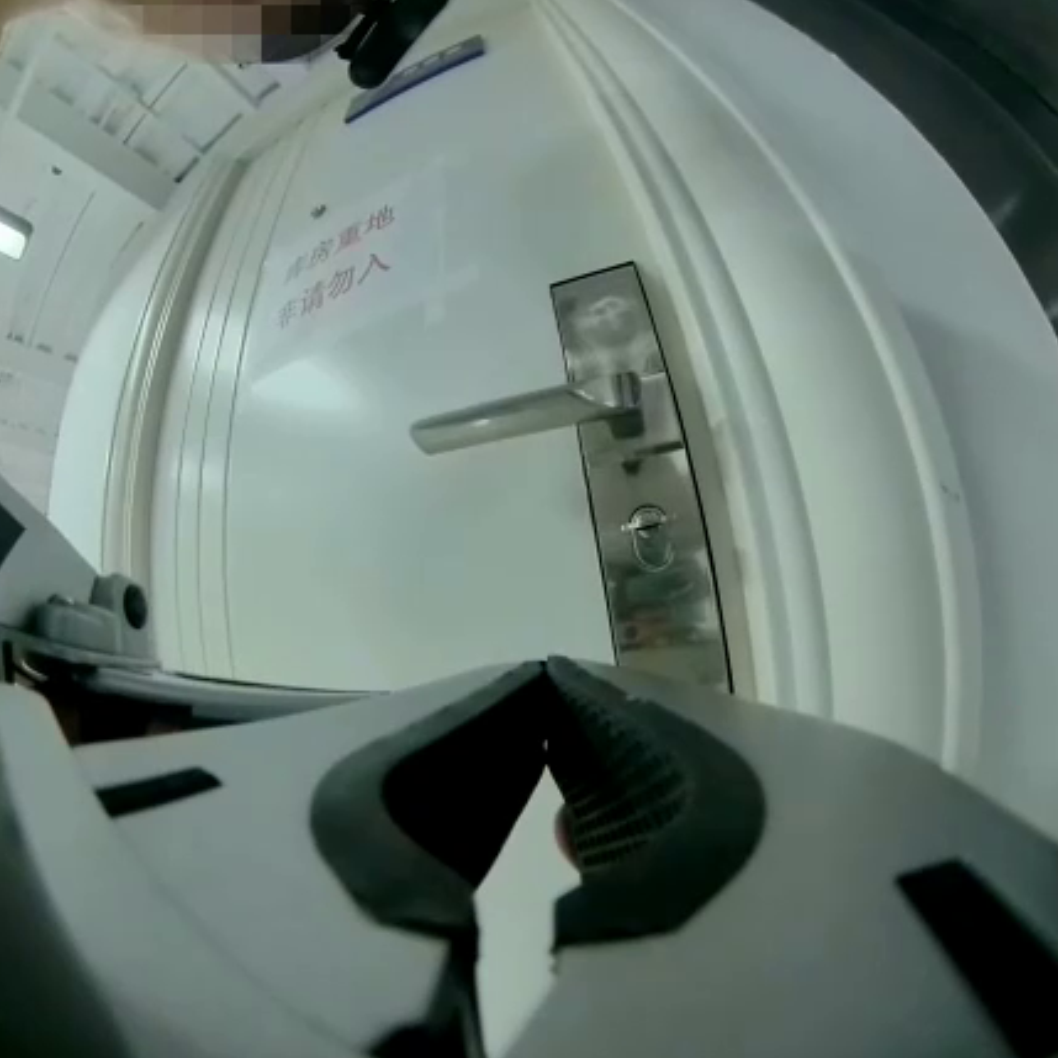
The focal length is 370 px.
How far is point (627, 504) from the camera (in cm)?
21.9
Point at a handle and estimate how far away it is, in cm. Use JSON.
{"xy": [615, 393], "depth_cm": 18.1}
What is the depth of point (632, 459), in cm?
22.2
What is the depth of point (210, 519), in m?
0.364
